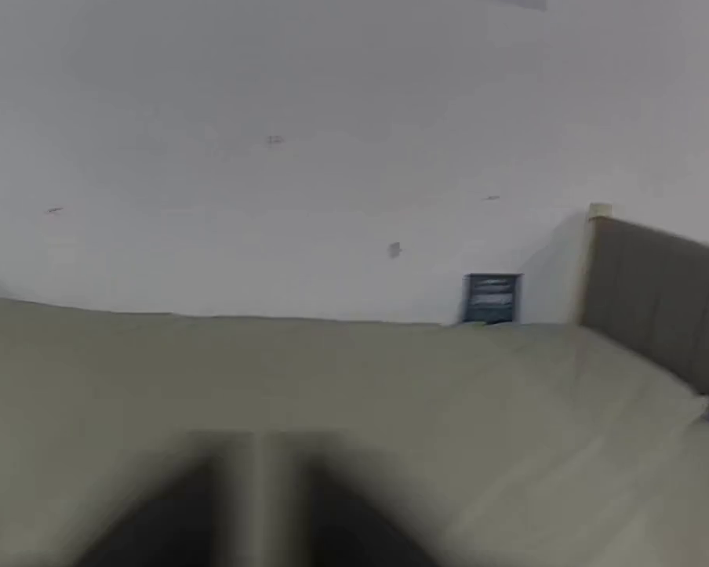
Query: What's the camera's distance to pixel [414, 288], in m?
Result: 1.255 meters.
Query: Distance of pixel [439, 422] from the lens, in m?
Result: 0.722 meters.
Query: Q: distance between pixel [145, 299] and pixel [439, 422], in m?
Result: 0.877 meters.
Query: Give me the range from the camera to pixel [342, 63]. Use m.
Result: 1.070 meters.
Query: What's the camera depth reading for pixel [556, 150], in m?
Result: 1.201 meters.
